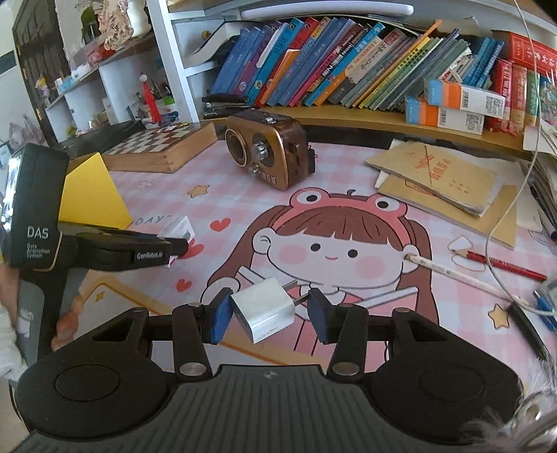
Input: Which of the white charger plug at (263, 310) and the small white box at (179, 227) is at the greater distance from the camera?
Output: the small white box
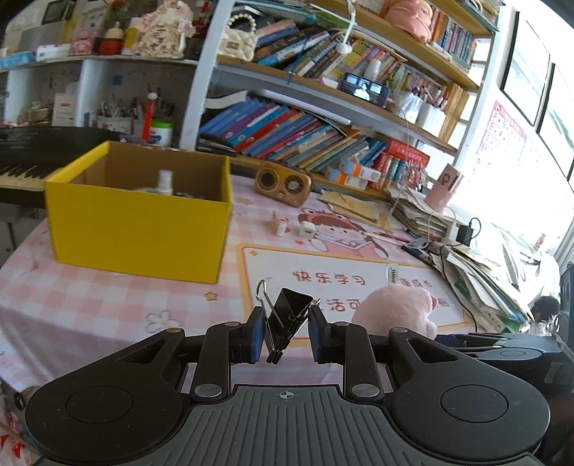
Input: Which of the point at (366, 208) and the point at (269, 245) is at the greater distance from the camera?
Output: the point at (366, 208)
